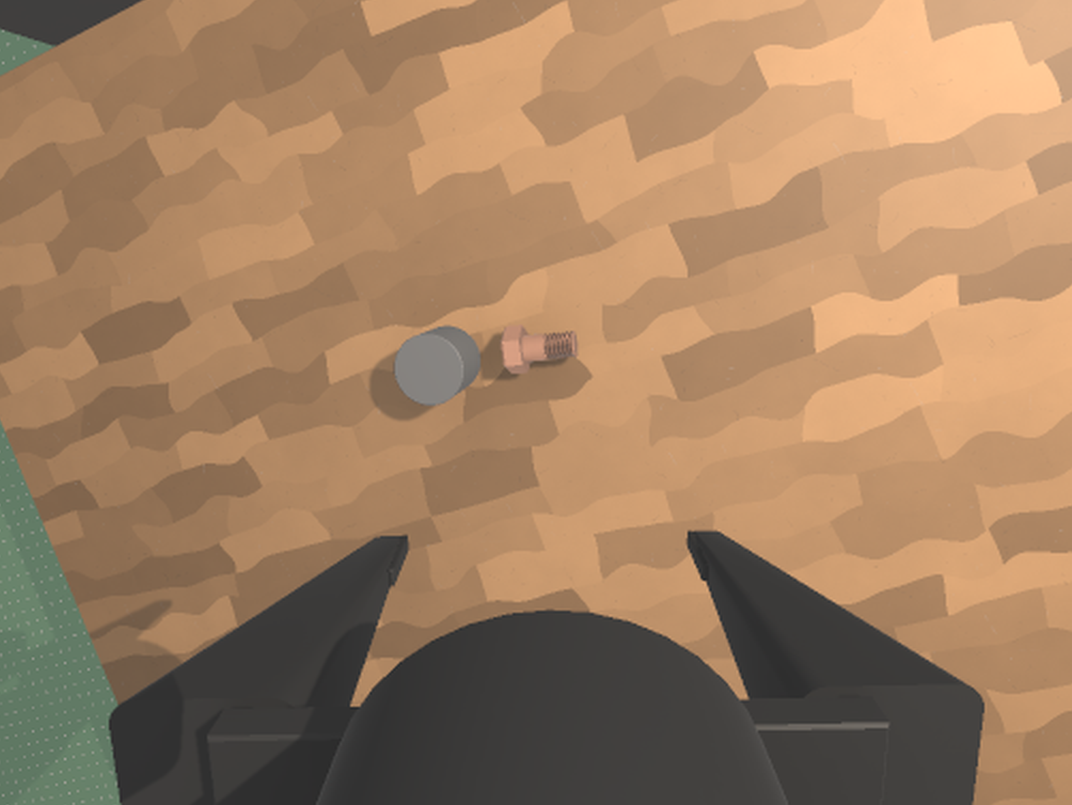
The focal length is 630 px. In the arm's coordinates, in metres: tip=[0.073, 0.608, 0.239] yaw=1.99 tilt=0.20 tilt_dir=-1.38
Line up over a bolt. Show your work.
Bolt: at (534, 346)
Spot straight below the gripper: (625, 346)
Gap right in the image: about -0.062 m
Gap up in the image: about 0.003 m
Image right, in the arm's axes = (cos(yaw), sin(yaw)) = (cos(1.99), sin(1.99)) = (-0.407, 0.913)
Image up, in the arm's axes = (-sin(yaw), cos(yaw)) = (-0.913, -0.407)
Move = gap right * image right + gap up * image up = -0.062 * (-0.407, 0.913) + 0.003 * (-0.913, -0.407) = (0.022, -0.058) m
New position = tip + move = (0.073, 0.608) + (0.022, -0.058) = (0.095, 0.550) m
Length of the move = sqrt(0.022^2 + (-0.058)^2) = 0.062 m
Lined up before moving (within 0.02 m)? 0.062 >= 0.02, so no
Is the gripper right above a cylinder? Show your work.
Cylinder: at (436, 366)
Spot straight below the gripper: (625, 346)
Gap right in the image: about -0.130 m
Gap up in the image: about -0.009 m
Image right, in the arm's axes = (cos(yaw), sin(yaw)) = (cos(1.99), sin(1.99)) = (-0.407, 0.913)
Image up, in the arm's axes = (-sin(yaw), cos(yaw)) = (-0.913, -0.407)
Move = gap right * image right + gap up * image up = -0.130 * (-0.407, 0.913) + (-0.009) * (-0.913, -0.407) = (0.061, -0.115) m
New position = tip + move = (0.073, 0.608) + (0.061, -0.115) = (0.134, 0.493) m
Length of the move = sqrt(0.061^2 + (-0.115)^2) = 0.130 m
Lined up (within 0.02 m)? 0.130 >= 0.02, so no
